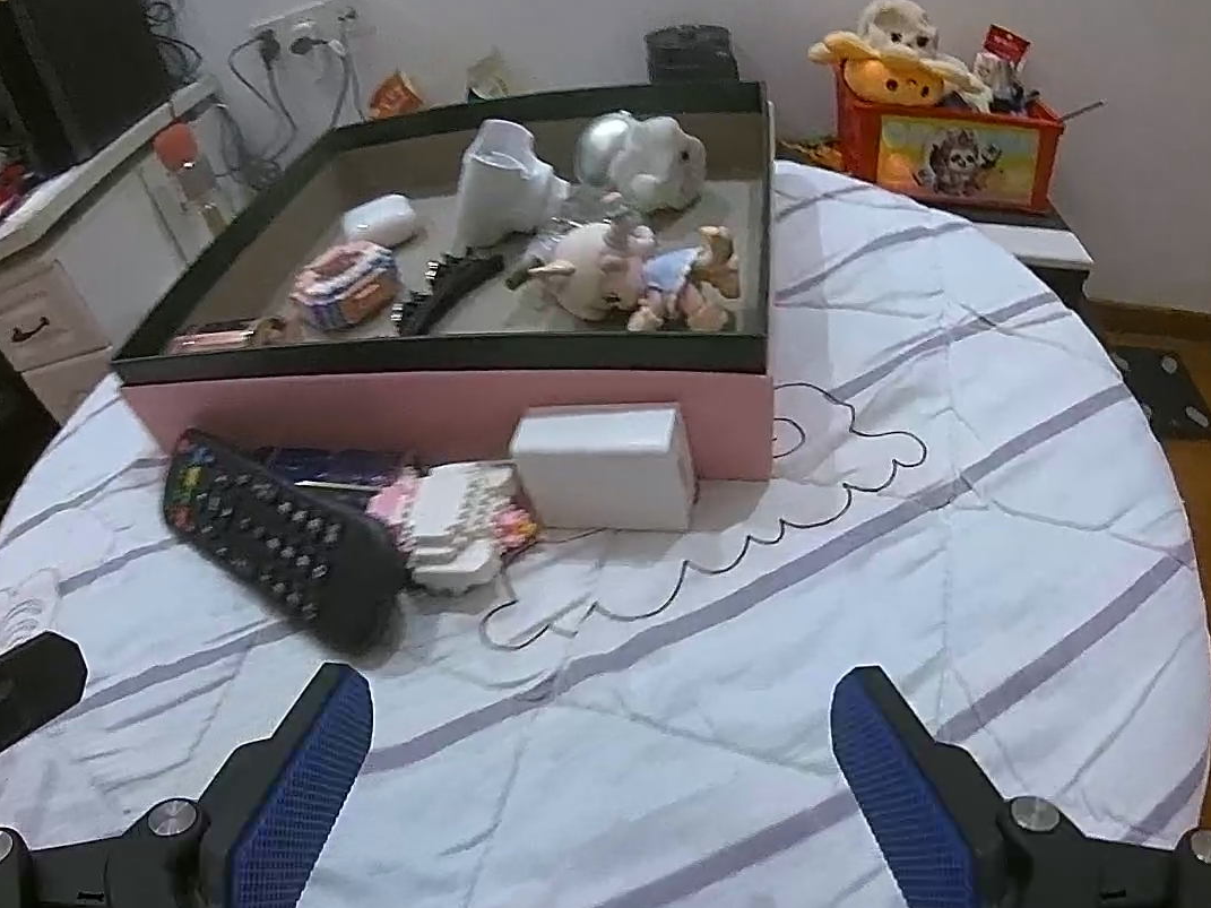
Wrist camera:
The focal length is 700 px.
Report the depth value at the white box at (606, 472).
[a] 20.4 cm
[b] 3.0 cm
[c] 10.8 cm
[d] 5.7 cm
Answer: a
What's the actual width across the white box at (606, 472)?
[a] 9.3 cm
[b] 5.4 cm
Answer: b
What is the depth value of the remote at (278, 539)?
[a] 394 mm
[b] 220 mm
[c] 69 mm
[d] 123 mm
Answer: b
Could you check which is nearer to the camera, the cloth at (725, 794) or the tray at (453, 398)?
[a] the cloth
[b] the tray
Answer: a
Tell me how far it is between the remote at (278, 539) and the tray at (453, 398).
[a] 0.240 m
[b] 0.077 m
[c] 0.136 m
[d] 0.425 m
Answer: b
